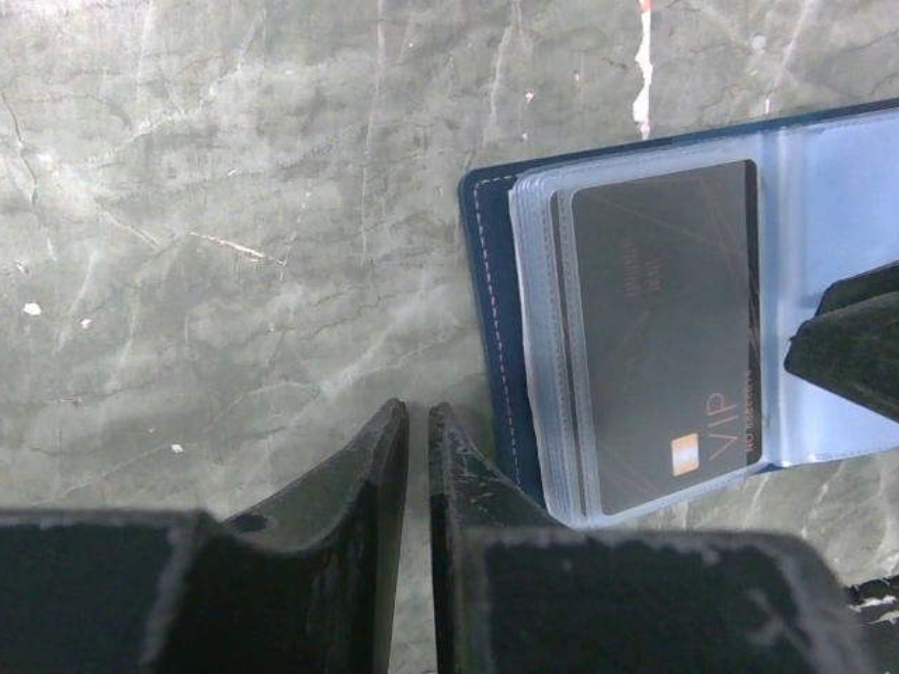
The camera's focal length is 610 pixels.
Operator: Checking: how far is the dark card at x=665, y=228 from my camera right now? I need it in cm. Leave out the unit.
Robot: 15
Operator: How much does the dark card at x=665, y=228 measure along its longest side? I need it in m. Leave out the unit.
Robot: 0.08
